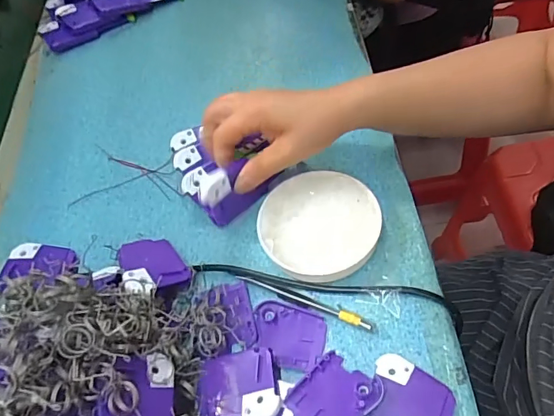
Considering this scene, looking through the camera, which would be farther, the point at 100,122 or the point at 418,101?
the point at 100,122

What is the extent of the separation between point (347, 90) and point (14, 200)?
1.192 ft

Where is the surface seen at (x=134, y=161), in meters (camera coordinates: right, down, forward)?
(-0.150, -0.049, 0.495)

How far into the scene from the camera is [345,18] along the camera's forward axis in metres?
0.582

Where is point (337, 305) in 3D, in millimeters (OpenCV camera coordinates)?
(51, 81, 361)

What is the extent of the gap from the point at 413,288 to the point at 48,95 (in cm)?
50.1

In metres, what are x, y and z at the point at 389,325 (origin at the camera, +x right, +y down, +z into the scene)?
(0.092, 0.095, 0.348)

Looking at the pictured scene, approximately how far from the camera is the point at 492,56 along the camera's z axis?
376 mm

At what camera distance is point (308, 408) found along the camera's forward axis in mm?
311

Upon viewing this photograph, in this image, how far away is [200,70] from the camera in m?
0.563

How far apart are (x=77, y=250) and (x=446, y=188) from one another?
2.886ft

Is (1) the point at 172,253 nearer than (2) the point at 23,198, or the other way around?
(1) the point at 172,253

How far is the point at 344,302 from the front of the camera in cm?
36.3

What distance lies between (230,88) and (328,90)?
0.677 feet

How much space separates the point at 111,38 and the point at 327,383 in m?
0.531

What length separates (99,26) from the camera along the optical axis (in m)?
0.623

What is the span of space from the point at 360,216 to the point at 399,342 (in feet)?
0.376

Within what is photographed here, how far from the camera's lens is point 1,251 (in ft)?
1.483

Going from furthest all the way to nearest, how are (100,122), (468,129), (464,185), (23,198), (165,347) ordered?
(464,185) → (100,122) → (23,198) → (468,129) → (165,347)

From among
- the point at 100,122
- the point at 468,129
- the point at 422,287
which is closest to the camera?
the point at 422,287

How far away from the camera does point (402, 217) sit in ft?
1.322

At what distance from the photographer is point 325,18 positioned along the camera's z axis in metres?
0.580

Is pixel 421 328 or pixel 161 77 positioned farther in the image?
pixel 161 77
